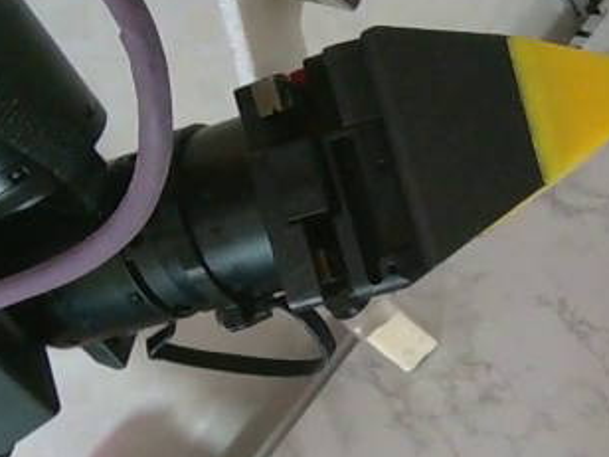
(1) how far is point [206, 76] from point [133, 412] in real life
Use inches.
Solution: 12.0in
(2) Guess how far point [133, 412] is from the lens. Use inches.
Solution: 28.4in
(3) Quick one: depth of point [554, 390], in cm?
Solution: 55.6cm
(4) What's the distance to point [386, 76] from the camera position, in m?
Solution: 0.190m
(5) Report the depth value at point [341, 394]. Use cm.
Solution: 70.1cm
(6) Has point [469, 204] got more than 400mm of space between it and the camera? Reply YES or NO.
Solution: NO
